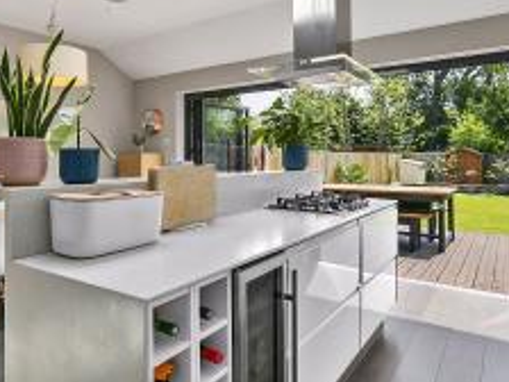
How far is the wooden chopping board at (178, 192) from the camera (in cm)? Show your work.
Opposite edges: (147, 184), (217, 184)
True size ≈ 29.5 cm
Size in pixels = 217 - 147 = 70 px
Focal length ≈ 400 px
Distance from the camera = focal length · true size / size in pixels = 400 · 29.5 / 70 = 168.6 cm
